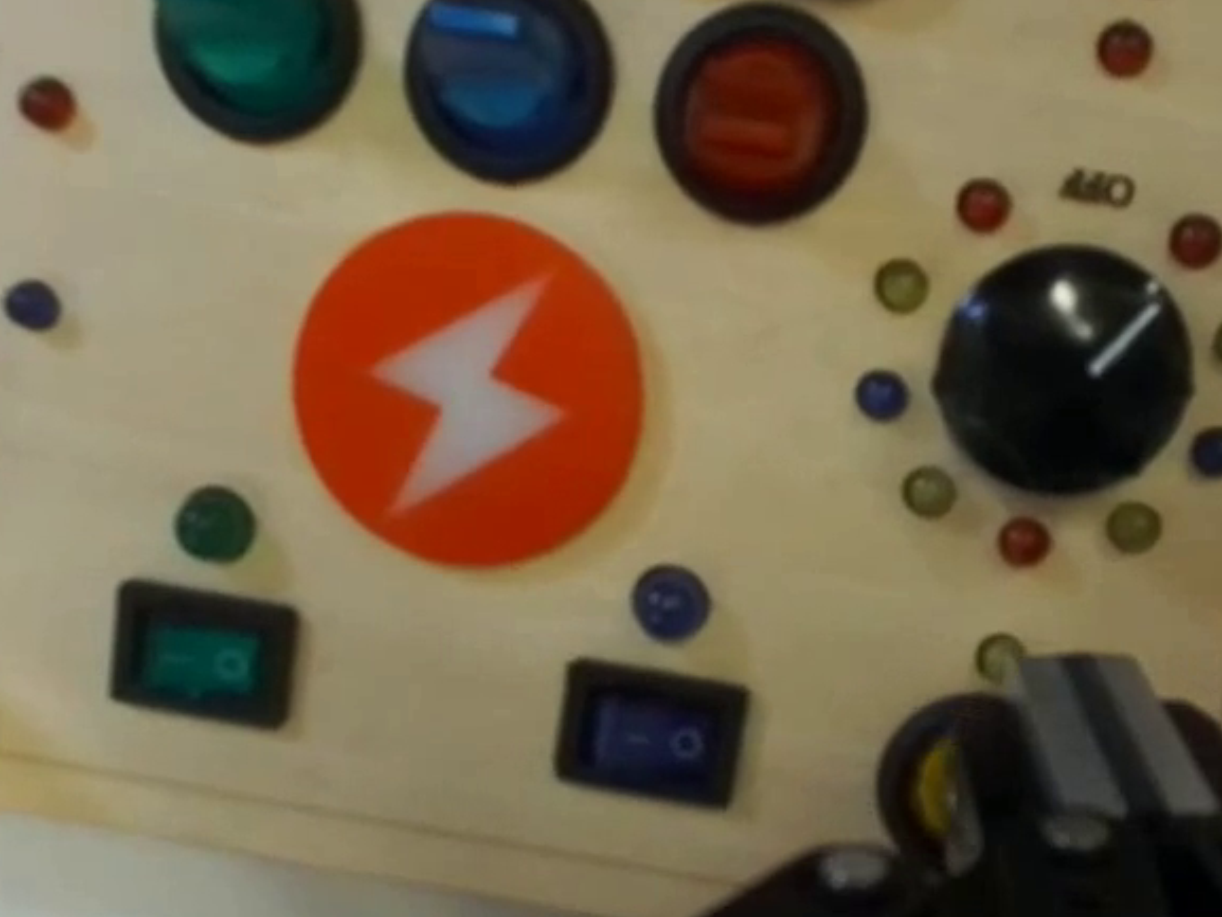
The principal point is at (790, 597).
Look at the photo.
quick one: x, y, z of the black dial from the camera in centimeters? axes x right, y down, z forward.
[3.0, -2.4, 16.0]
